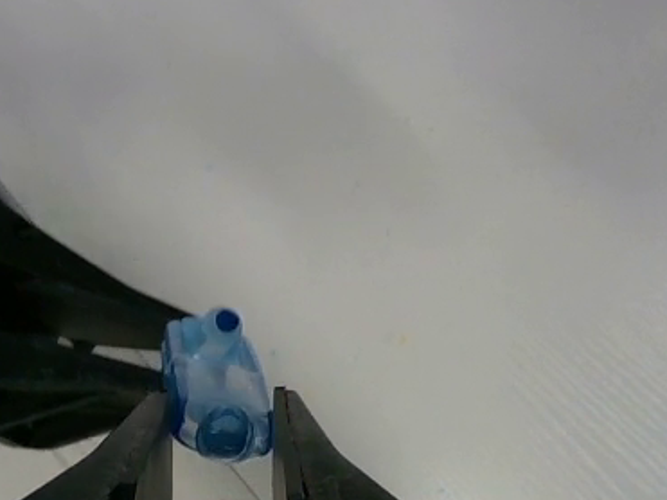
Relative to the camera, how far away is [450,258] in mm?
425

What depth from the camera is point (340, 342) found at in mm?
441

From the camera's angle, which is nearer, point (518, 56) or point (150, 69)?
point (518, 56)

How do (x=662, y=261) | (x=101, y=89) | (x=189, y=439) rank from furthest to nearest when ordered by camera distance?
(x=101, y=89) > (x=662, y=261) > (x=189, y=439)

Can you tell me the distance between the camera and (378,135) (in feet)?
1.47

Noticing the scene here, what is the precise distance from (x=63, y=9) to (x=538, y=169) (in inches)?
14.56

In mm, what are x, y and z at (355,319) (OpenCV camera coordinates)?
(12, 43, 440)

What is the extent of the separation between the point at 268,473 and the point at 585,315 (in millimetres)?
212

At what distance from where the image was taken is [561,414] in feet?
1.30

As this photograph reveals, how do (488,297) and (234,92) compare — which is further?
(234,92)

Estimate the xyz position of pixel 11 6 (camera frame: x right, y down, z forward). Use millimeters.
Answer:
(-257, -195, 556)

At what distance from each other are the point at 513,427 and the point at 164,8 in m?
0.36

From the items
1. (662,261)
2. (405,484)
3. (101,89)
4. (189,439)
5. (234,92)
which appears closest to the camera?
(189,439)

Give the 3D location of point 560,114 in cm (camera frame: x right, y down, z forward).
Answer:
(12.3, -7.4, 41.5)

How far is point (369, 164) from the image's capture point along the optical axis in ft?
1.47

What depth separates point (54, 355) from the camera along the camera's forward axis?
0.710ft

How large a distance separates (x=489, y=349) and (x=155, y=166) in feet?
0.85

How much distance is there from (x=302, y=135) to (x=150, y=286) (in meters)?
0.15

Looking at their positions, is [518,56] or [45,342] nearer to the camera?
[45,342]

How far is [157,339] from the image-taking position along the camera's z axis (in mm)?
238

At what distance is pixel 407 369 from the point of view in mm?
426

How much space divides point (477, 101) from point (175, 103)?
20.5 cm

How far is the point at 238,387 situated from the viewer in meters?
0.14
